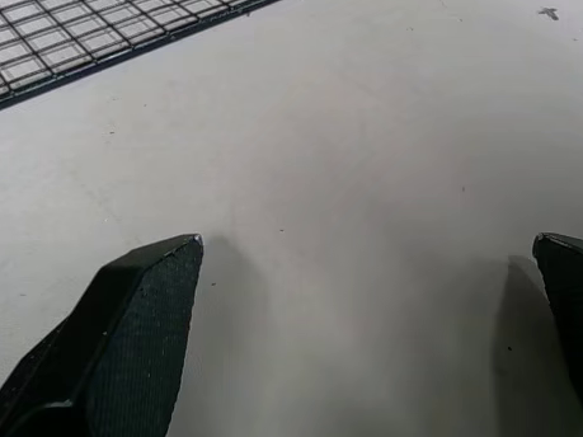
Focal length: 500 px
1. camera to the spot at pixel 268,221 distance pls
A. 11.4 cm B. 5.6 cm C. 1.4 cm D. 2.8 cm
A.
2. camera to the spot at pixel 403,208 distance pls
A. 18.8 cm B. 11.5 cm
B.
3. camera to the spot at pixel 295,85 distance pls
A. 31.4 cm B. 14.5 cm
B.
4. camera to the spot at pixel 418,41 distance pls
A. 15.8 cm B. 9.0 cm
A.
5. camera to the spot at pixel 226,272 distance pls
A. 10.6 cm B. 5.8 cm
A.
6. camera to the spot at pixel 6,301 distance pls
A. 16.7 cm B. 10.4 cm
B.
